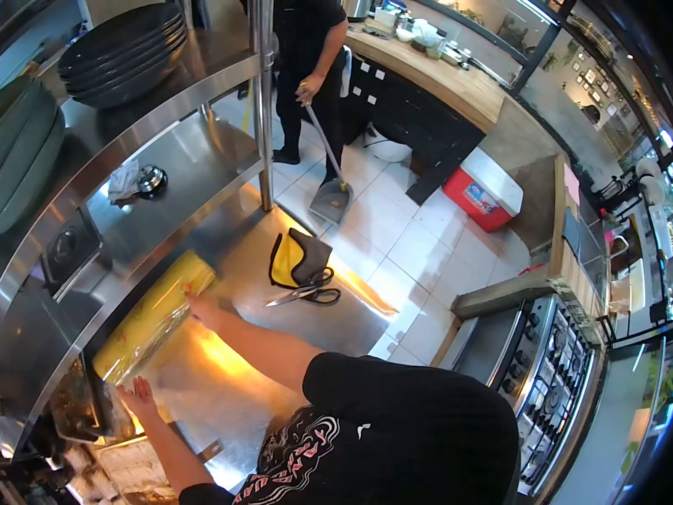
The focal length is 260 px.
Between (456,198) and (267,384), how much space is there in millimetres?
1826

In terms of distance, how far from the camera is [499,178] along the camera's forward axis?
163.3 centimetres

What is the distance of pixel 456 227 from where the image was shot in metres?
1.837

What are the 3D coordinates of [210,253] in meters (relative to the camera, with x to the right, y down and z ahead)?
(-0.365, 0.002, 0.694)

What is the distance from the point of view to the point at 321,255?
2.429ft

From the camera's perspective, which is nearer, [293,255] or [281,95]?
[293,255]

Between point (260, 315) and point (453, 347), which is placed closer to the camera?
point (260, 315)

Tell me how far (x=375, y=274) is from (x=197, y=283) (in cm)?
119.6

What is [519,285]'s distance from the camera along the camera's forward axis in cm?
109.8

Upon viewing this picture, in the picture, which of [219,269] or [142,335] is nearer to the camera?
[142,335]

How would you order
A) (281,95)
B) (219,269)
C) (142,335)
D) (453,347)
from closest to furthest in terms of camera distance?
(142,335) < (219,269) < (281,95) < (453,347)

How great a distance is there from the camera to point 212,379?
564mm

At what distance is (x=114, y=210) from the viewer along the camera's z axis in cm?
41.6

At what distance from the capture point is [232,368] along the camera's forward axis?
59.0 cm

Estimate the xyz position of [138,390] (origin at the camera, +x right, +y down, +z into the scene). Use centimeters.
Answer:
(-49.9, 36.5, 45.0)

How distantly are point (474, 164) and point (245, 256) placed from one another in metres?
1.713

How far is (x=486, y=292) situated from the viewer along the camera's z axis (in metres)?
1.325

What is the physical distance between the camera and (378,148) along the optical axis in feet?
6.267

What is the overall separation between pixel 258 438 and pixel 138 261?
1.755 ft

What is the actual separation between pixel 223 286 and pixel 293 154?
121.1 cm

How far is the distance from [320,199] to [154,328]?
4.183 feet

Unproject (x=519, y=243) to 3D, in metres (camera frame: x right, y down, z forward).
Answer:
(1.665, -0.077, 1.921)

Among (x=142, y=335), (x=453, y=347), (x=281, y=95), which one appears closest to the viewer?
(x=142, y=335)
